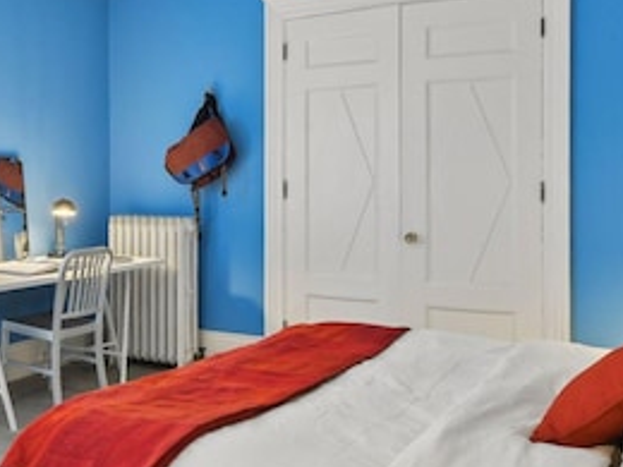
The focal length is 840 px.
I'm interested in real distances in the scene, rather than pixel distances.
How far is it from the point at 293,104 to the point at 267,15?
0.56m

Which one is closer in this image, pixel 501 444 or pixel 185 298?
pixel 501 444

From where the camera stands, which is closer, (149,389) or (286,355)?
(149,389)

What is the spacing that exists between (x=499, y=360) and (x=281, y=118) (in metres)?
2.45

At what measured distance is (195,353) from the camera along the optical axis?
5.16 metres

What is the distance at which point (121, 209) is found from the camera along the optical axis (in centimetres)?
551

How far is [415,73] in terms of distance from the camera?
461cm

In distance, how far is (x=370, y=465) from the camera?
1.92 metres

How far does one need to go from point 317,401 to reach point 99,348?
2.23 metres

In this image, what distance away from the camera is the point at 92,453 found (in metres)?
1.98

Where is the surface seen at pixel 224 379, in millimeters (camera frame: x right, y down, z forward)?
(-274, 443, 2568)

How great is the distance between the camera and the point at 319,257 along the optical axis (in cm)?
493

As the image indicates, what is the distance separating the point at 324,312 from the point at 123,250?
4.38ft

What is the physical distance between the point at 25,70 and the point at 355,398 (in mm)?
3263

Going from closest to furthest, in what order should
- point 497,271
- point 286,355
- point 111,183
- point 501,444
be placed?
point 501,444 < point 286,355 < point 497,271 < point 111,183

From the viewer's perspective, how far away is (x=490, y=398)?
2.39m

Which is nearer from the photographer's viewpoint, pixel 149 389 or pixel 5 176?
pixel 149 389

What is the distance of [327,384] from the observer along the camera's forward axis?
2.59m

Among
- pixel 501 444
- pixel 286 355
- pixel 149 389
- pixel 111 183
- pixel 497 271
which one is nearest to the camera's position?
pixel 501 444

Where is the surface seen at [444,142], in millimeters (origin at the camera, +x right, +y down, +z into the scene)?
(683, -489, 4588)

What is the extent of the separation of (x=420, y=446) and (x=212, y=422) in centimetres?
49

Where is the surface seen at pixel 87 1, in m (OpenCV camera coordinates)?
(-1.46, -1.52, 5.26)

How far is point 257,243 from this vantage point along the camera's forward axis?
510 centimetres
